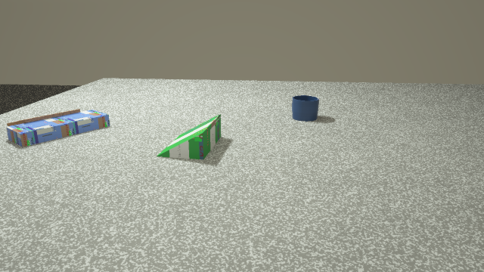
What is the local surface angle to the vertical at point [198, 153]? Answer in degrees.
Roughly 0 deg.
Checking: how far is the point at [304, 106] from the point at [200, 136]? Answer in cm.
Roughly 24.2 cm.
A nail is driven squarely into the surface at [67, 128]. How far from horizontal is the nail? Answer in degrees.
Roughly 0 deg.
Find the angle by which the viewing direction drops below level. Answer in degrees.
Roughly 18 deg.
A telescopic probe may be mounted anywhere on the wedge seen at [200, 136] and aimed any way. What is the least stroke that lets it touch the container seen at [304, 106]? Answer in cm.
Roughly 15.8 cm.
